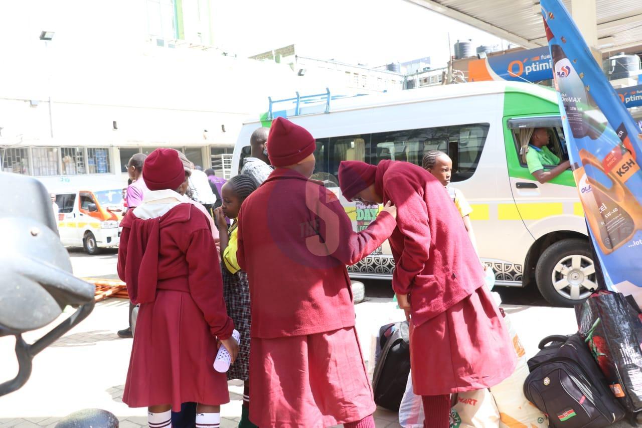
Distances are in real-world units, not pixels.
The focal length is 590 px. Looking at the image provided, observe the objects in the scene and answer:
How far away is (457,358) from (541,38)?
30.9 ft

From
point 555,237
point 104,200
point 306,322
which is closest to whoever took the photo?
point 306,322

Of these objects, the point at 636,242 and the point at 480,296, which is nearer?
the point at 480,296

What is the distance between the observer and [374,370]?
3949 mm

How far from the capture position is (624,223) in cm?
369

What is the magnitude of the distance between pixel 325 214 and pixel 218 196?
4.56m

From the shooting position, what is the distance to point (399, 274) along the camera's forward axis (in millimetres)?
2898

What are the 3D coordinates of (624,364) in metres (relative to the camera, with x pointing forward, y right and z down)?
(3.29, 1.70, 0.84)

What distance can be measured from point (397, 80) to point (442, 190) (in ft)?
138

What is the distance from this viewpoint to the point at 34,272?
1240 mm

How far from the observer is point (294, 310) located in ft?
8.49

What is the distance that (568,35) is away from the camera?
375cm

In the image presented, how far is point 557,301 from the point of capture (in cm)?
659

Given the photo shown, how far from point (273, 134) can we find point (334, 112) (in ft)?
18.0

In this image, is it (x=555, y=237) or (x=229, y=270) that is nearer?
(x=229, y=270)

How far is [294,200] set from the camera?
263 centimetres

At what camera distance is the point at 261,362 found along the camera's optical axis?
2.68 m

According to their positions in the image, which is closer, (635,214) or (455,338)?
(455,338)

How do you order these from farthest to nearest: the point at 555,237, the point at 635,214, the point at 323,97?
1. the point at 323,97
2. the point at 555,237
3. the point at 635,214

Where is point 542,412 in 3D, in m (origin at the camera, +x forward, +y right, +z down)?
(3.38, 1.28, 1.14)

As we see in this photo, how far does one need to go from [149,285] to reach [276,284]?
686 mm

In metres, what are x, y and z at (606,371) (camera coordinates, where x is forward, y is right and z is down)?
(3.40, 1.65, 0.91)

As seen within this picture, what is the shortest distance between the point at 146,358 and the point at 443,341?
146 cm
